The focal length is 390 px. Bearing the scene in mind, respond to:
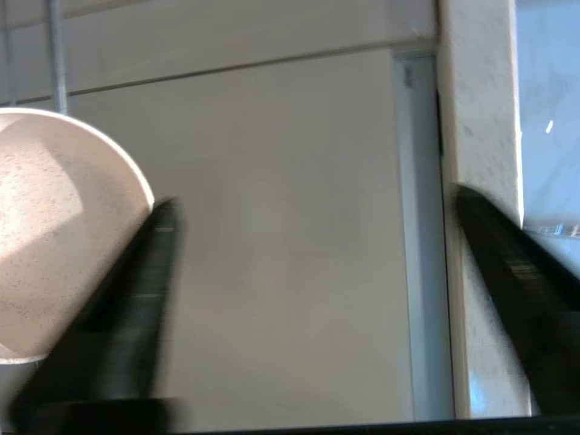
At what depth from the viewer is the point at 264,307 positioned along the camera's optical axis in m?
0.321

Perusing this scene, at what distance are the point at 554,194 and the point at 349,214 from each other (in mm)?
518

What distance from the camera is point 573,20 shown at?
2.055ft

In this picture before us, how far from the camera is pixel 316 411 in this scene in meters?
0.312

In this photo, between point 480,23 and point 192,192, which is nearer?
point 480,23

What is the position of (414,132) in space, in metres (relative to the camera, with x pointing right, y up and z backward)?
(0.096, 0.066, -0.305)

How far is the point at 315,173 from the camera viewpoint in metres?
0.303

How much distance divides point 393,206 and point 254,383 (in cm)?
18.4

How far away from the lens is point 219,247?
32.4cm

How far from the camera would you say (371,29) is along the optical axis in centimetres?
28.2

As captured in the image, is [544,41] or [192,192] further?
[544,41]

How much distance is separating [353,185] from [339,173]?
1.3 cm

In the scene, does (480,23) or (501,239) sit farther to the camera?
(480,23)

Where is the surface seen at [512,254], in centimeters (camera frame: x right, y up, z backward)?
(5.2, -0.9, -9.2)

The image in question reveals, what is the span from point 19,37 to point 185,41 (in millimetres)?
162

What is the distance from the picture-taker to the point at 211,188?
0.321 meters

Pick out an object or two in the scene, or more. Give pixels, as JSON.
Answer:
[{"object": "bowl", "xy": [25, 241]}]

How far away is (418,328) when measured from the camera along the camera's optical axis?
306mm
